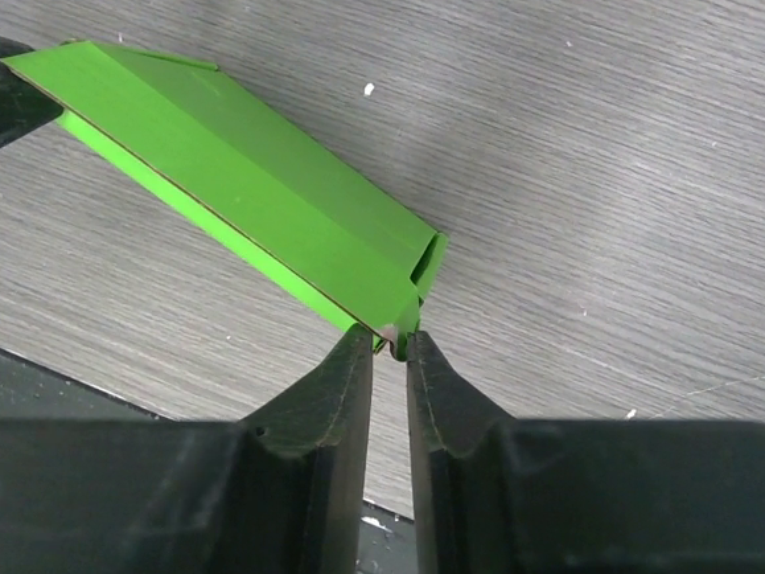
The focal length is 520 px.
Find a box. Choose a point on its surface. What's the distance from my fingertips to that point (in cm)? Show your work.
Where the fingertips would meet: pixel (387, 341), depth ≈ 14.9 cm
Box: pixel (237, 160), depth ≈ 15.2 cm
Ahead = object depth - fingertip depth = 15.2 - 14.9 = 0.3 cm
Right of the fingertips ≈ -4.4 cm
Down from the fingertips ≈ -5.3 cm
Straight-line distance = √(ahead² + right² + down²) = √(0.3² + (-4.4)² + (-5.3)²) = 6.9 cm
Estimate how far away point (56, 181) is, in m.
0.248
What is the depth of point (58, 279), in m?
0.261
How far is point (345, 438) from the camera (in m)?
0.072
